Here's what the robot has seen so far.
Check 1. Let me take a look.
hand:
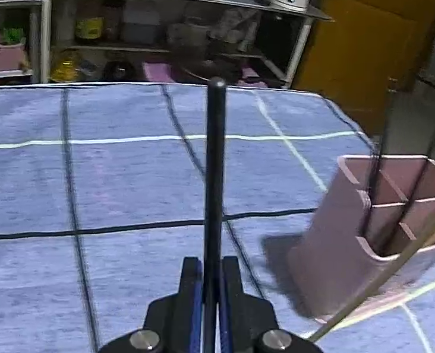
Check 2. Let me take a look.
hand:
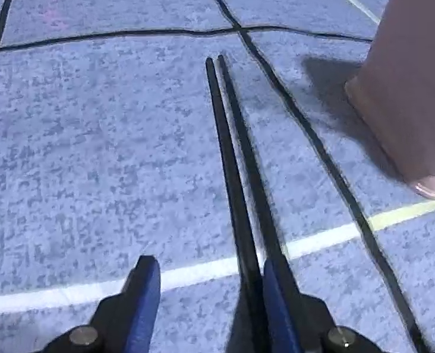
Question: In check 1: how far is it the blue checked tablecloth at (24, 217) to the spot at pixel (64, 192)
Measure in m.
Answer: ~0.058 meters

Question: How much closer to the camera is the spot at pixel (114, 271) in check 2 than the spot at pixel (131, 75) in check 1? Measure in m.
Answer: 1.443 meters

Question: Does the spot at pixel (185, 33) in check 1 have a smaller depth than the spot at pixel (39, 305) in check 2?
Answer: no

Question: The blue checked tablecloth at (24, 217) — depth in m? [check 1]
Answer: ~0.344 meters

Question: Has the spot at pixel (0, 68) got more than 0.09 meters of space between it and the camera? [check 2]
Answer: yes

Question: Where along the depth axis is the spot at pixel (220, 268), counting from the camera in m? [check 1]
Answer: ~0.113 meters

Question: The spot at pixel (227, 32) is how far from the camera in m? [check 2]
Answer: ~0.235 meters

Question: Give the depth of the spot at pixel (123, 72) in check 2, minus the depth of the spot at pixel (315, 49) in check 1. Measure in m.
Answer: -1.387 meters

